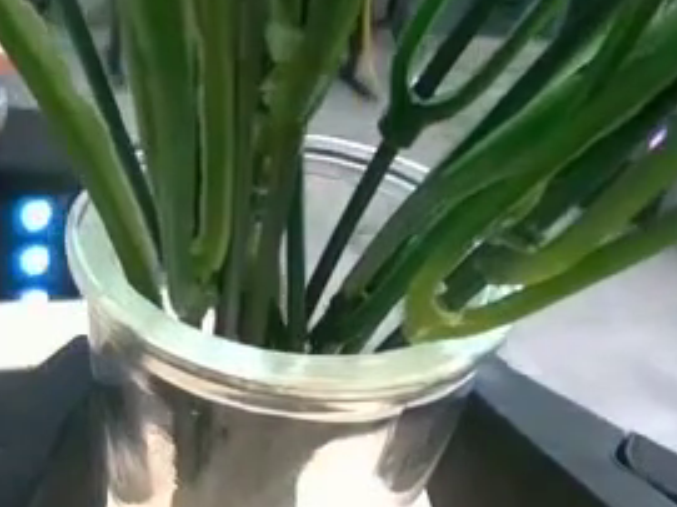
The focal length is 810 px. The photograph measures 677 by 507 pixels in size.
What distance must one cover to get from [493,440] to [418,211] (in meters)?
0.024

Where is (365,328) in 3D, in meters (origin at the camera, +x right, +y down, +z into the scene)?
(0.003, 0.008, 0.092)

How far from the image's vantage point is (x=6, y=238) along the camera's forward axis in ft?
5.808

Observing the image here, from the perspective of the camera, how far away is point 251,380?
0.258ft

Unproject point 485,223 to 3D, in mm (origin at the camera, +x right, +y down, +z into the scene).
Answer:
(14, -3, 83)

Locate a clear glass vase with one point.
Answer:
(268, 395)

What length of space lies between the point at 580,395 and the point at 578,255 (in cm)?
233.6

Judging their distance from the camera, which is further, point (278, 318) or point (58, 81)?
point (278, 318)

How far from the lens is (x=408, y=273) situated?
88 millimetres

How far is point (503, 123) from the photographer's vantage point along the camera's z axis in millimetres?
79

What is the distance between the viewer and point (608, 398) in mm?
2318

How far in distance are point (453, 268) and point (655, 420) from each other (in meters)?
2.357

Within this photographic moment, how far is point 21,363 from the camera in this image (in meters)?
0.552

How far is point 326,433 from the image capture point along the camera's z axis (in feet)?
0.276

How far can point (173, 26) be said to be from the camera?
6.9cm

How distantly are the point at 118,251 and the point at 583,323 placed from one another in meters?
2.720
